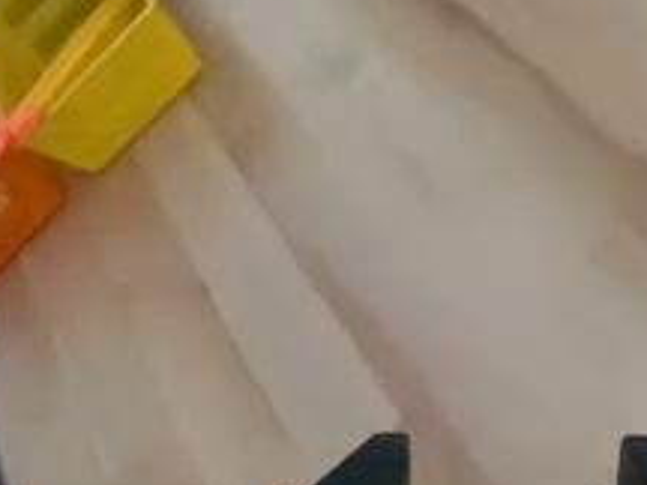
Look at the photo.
> how far between the surface at (247,109) and the surface at (157,447)
(1) 38.4 centimetres
(2) 18.6 centimetres
(2) 18.6 centimetres
> How far does the camera sit from the surface at (67,318)?
(1) 54.3 centimetres
(2) 164.9 centimetres
(3) 94.6 centimetres
(1) 54.3 centimetres
> Tell me how far into the scene the surface at (157,447) sits, measured from the camera.
(1) 45.9 centimetres
(2) 86.8 centimetres
(1) 45.9 centimetres
> is the surface at (495,393) behind the surface at (205,187) depth-wise
(1) No
(2) Yes
(1) No
> The surface at (525,241) to the surface at (465,450), how far?
(1) 18.5 centimetres
(2) 8.9 centimetres
(2) 8.9 centimetres
> What's the camera depth reading for the surface at (525,241)?
(1) 180.0 centimetres
(2) 38.9 centimetres
(3) 18.1 centimetres
(4) 83.7 centimetres
(2) 38.9 centimetres
> What's the 3D distance the surface at (205,187) to the surface at (495,393)?
(1) 22.1 centimetres
(2) 69.4 centimetres
(3) 39.2 centimetres
(1) 22.1 centimetres
> Which is closer to where the photo was taken from, the surface at (465,450) or the surface at (247,109)?
(1) the surface at (465,450)
(2) the surface at (247,109)
(1) the surface at (465,450)
